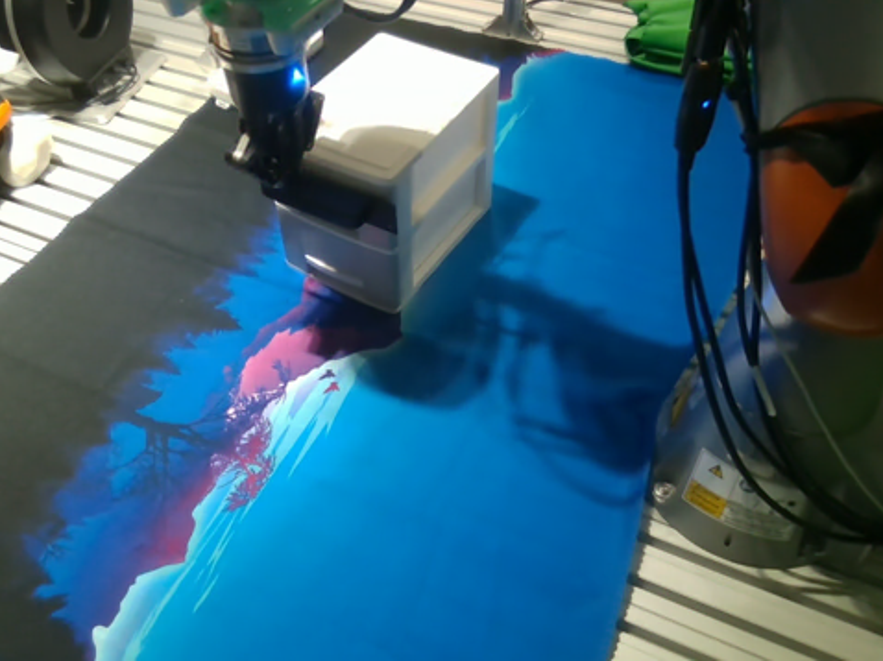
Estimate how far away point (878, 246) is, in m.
0.476
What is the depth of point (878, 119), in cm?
45.7
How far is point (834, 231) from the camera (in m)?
0.486
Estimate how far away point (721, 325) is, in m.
0.710
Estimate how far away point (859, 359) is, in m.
0.523
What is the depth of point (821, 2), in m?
0.455
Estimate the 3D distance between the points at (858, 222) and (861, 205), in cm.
1.0
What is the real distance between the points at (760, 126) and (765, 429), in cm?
26.3
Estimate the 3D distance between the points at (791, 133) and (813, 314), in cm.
11.1
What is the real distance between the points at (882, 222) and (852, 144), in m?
0.046
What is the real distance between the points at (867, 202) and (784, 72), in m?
0.087
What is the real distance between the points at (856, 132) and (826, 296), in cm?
9.7
